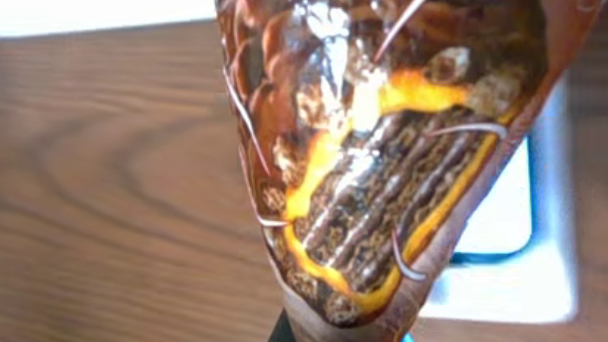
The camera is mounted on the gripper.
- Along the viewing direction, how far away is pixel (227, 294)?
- roughly 10.9 inches
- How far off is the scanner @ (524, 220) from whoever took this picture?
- roughly 8.7 inches
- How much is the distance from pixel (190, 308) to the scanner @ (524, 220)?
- roughly 7.4 inches
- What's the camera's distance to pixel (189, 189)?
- roughly 11.8 inches
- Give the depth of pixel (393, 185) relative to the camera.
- roughly 2.5 inches
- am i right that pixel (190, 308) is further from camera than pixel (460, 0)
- yes
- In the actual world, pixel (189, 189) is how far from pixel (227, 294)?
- roughly 2.7 inches
